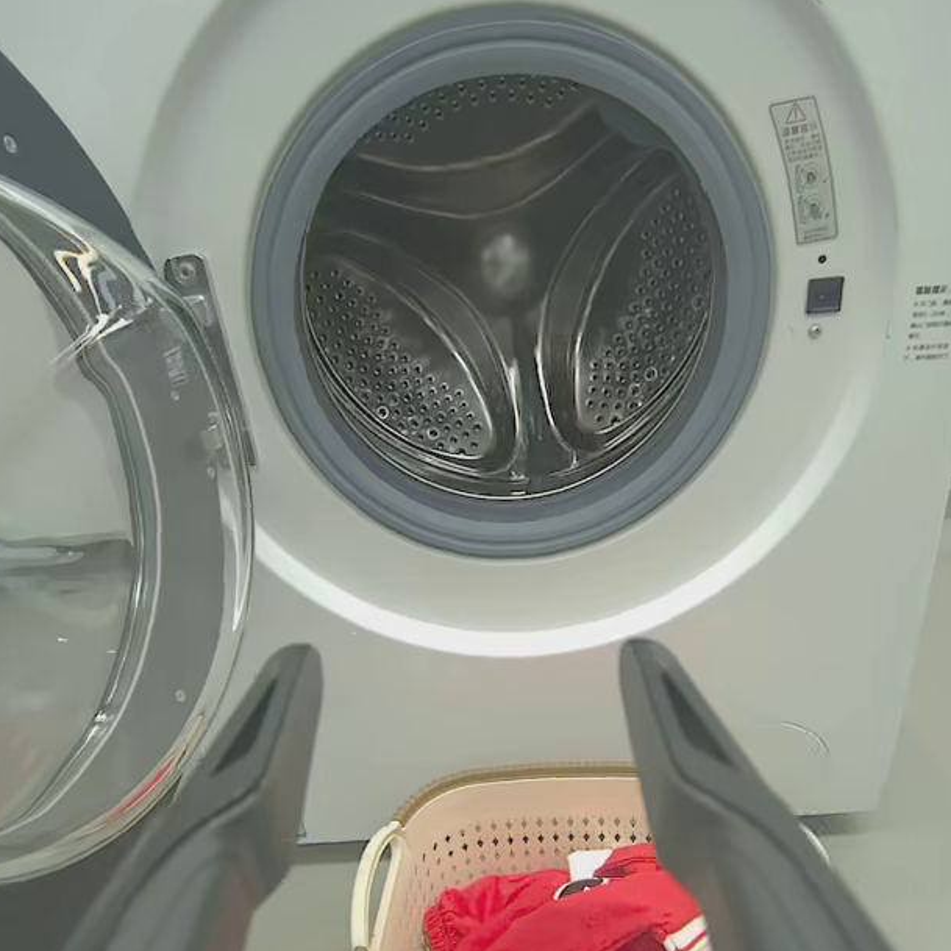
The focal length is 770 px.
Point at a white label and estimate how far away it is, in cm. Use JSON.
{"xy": [800, 125], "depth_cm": 43.1}
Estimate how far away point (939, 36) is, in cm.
39.5
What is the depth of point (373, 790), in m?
0.618
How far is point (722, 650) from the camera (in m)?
0.595
